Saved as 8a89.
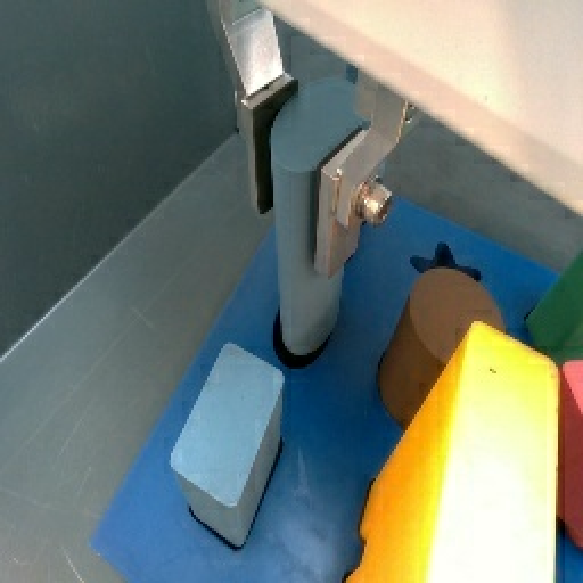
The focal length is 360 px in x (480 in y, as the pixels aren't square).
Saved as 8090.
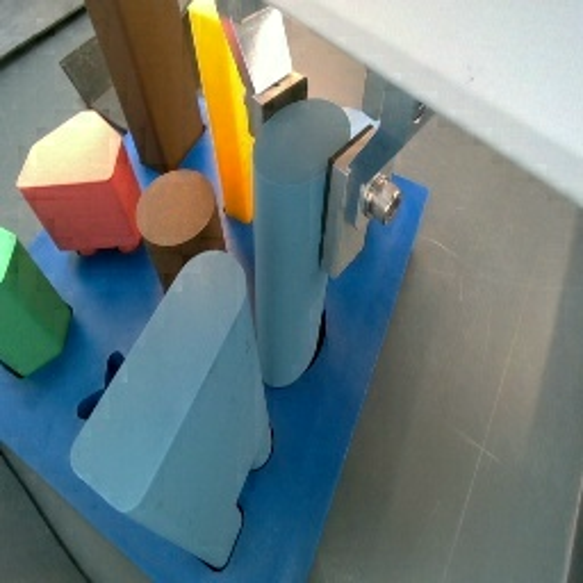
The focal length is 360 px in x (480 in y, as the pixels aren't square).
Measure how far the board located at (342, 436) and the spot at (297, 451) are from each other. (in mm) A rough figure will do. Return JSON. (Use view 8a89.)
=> {"value_mm": 23}
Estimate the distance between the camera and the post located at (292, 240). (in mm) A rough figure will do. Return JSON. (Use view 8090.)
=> {"value_mm": 132}
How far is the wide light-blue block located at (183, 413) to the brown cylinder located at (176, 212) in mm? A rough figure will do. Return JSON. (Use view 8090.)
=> {"value_mm": 113}
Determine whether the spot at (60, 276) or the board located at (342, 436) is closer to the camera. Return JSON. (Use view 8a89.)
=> {"value": "board located at (342, 436)"}
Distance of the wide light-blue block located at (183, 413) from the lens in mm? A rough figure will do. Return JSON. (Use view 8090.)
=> {"value_mm": 80}
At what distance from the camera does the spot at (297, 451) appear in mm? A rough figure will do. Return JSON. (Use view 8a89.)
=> {"value_mm": 171}
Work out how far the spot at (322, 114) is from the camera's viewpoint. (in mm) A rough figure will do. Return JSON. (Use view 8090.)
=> {"value_mm": 136}
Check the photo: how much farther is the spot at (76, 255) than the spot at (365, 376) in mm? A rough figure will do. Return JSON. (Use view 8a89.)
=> {"value_mm": 74}
